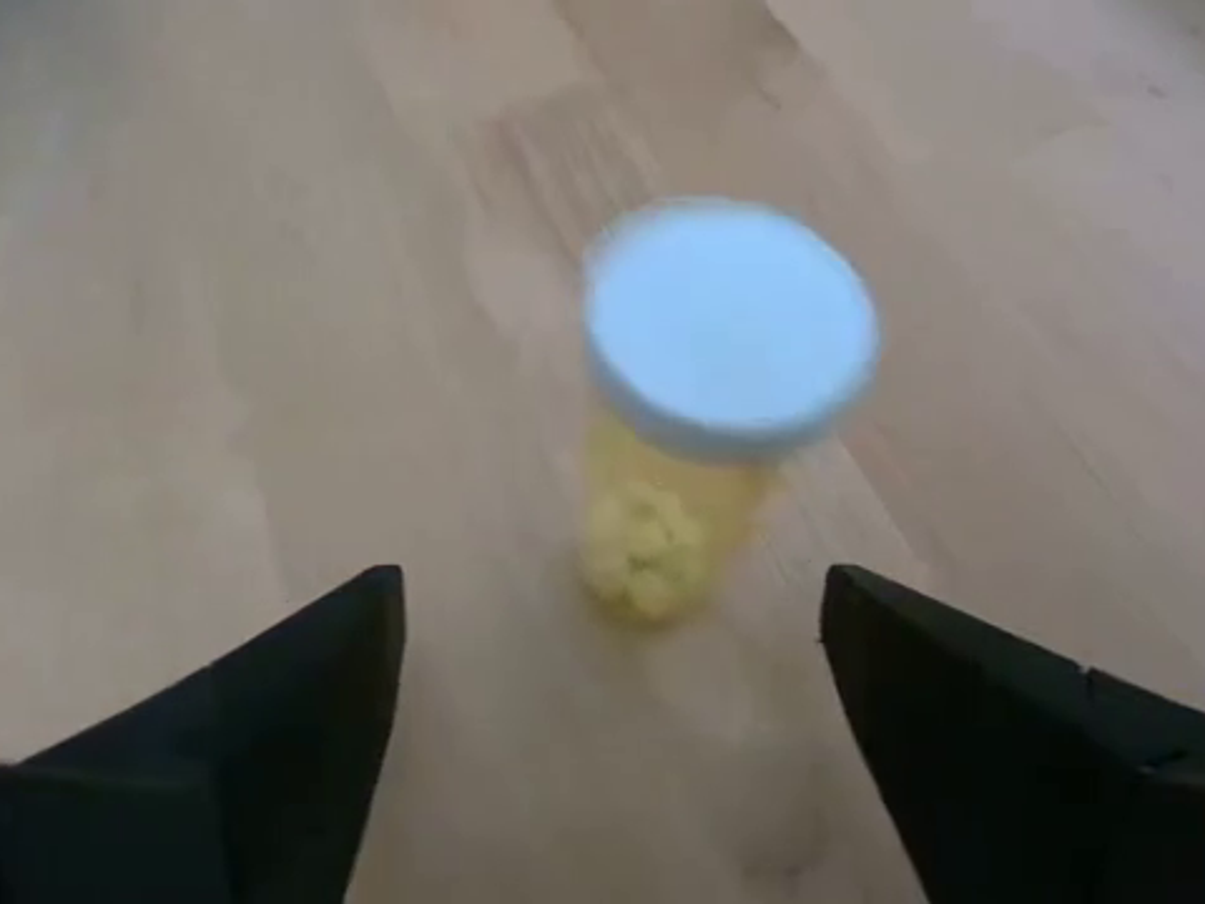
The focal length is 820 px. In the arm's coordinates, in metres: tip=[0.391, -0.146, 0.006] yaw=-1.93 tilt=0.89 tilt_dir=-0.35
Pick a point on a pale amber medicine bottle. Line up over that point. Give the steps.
Pale amber medicine bottle: pixel (734, 340)
Where the gripper would land: (613, 594)
Offset right in the image: about 0.008 m
Offset up in the image: about 0.005 m
Image right, in the arm's axes = (cos(yaw), sin(yaw)) = (cos(-1.93), sin(-1.93)) = (-0.352, -0.936)
Image up, in the arm's axes = (-sin(yaw), cos(yaw)) = (0.936, -0.352)
Move = offset right * image right + offset up * image up = 0.008 * (-0.352, -0.936) + 0.005 * (0.936, -0.352) = (0.002, -0.009) m
Goal = tip + move = (0.391, -0.146) + (0.002, -0.009) = (0.393, -0.155) m
Distance to move = sqrt(0.002^2 + (-0.009)^2) = 0.009 m
Lined up already (within 0.02 m)? 0.009 < 0.02, so yes
